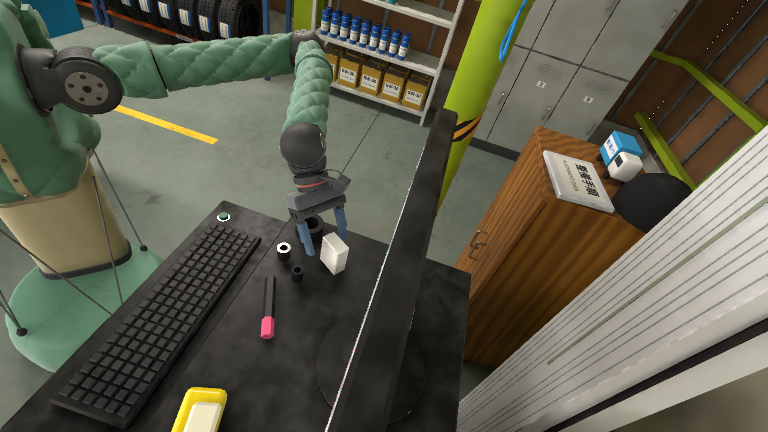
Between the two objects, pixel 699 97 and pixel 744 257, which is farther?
pixel 699 97

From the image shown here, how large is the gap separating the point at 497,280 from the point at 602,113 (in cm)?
217.4

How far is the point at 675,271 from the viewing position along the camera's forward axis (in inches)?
20.69

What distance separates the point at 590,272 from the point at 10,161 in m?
1.615

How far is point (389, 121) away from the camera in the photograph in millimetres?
3195

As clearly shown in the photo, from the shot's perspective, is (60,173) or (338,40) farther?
(338,40)

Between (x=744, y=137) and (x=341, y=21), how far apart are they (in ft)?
9.709

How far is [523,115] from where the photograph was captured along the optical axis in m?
2.875

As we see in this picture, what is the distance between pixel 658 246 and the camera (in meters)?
0.574

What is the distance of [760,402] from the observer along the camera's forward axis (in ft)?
3.464

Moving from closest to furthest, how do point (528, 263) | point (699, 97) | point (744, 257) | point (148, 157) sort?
1. point (744, 257)
2. point (528, 263)
3. point (148, 157)
4. point (699, 97)

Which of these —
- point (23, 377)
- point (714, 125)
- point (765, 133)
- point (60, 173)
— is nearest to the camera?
point (765, 133)

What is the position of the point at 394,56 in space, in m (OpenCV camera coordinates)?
(0.089, -1.357, 2.958)

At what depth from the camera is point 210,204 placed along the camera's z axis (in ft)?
6.742

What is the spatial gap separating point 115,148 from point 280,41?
1.896m

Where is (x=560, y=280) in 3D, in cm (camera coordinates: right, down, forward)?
(61.5, 22.5, 121.2)

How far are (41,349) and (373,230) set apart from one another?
153.6 cm

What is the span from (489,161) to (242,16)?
8.886 feet

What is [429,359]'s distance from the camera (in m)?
0.664

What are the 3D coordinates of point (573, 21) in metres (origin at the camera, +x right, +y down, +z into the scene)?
(1.298, -1.332, 2.381)

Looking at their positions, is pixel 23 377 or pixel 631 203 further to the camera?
pixel 23 377

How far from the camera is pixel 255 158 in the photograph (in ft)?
7.976

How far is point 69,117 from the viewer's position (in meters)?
0.947
